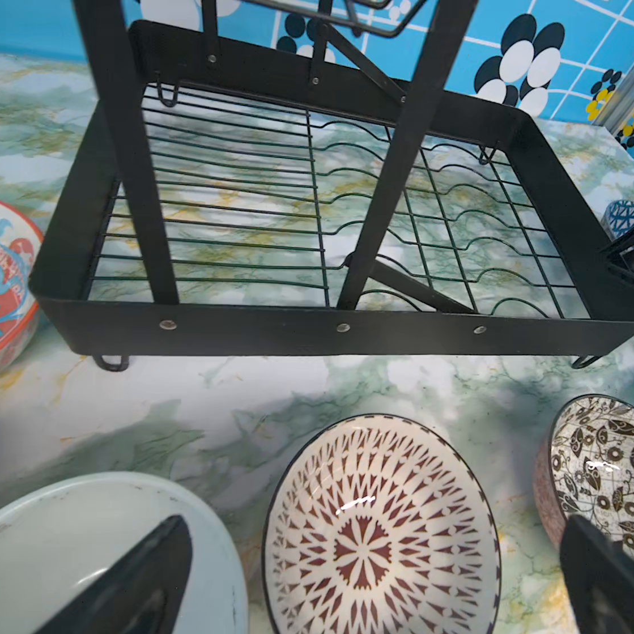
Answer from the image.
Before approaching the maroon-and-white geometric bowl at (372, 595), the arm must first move 0.2 cm to the right and 13.6 cm down.
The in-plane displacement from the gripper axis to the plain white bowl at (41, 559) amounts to 14.9 cm to the left and 8.1 cm down.
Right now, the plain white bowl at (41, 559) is 17.5 cm from the gripper tips.
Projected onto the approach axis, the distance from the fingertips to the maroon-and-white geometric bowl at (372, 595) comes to 6.2 cm.
